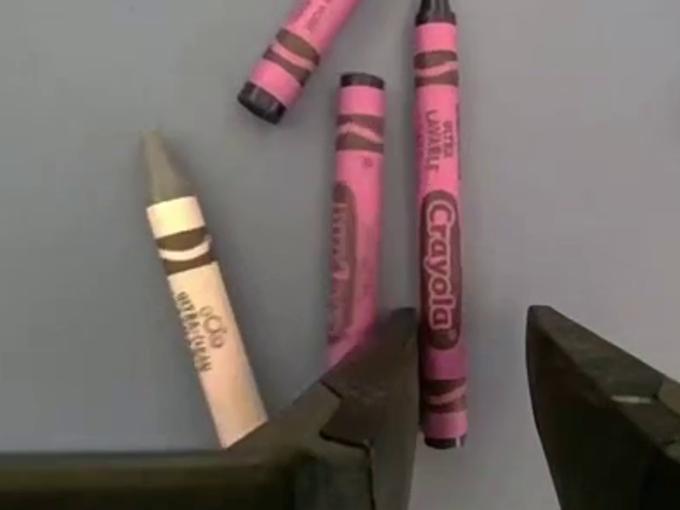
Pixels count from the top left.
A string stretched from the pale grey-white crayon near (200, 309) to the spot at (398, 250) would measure 0.037 m.
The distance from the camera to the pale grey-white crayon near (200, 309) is 0.098 m.
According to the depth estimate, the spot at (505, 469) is 0.113 m from the camera.
